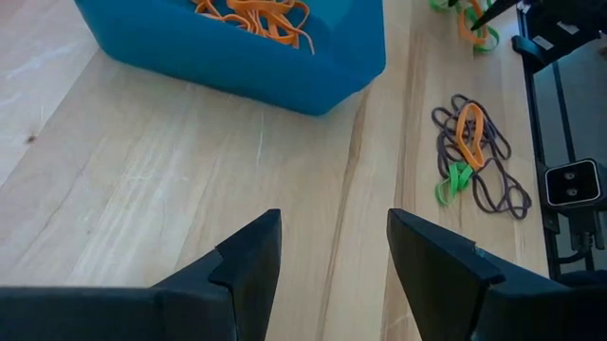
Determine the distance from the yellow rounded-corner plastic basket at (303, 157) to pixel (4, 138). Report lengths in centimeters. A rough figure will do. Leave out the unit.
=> Yellow rounded-corner plastic basket not found.
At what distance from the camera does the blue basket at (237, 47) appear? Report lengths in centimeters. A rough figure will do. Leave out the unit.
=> 17
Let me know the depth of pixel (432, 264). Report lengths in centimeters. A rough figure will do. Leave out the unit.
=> 8
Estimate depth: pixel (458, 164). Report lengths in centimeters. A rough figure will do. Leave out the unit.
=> 29
